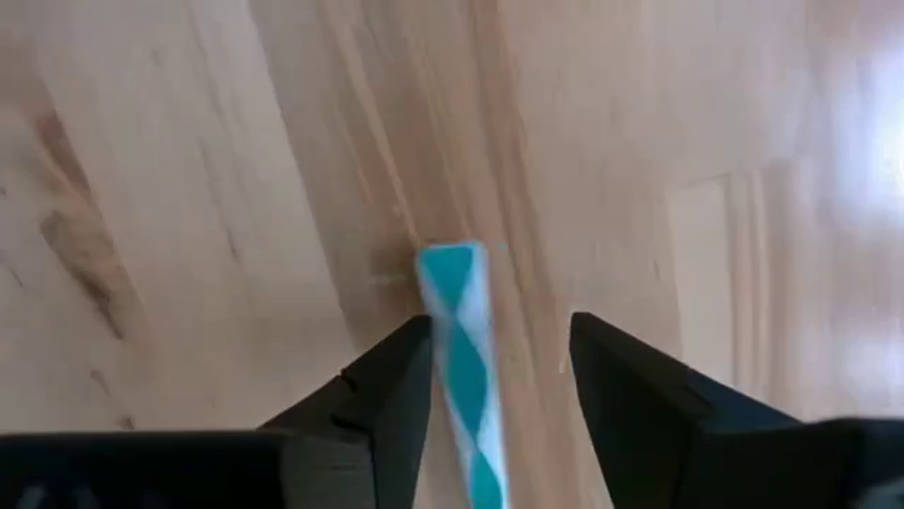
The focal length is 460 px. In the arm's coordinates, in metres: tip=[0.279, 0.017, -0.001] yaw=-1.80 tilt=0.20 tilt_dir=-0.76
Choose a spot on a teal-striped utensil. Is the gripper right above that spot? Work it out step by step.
Teal-striped utensil: at (455, 304)
Spot straight below the gripper: (495, 316)
Error right in the image ≈ -0.012 m
Error up in the image ≈ 0.007 m
Image right, in the arm's axes = (cos(yaw), sin(yaw)) = (cos(-1.80), sin(-1.80)) = (-0.227, -0.974)
Image up, in the arm's axes = (-sin(yaw), cos(yaw)) = (0.974, -0.227)
Move = error right × image right + error up × image up = -0.012 × (-0.227, -0.974) + 0.007 × (0.974, -0.227) = (0.010, 0.010) m
New position = tip + move = (0.279, 0.017) + (0.010, 0.010) = (0.289, 0.027) m
Distance to move = √(0.010² + 0.010²) = 0.014 m
Lined up (within 0.02 m)? 0.014 < 0.02, so yes
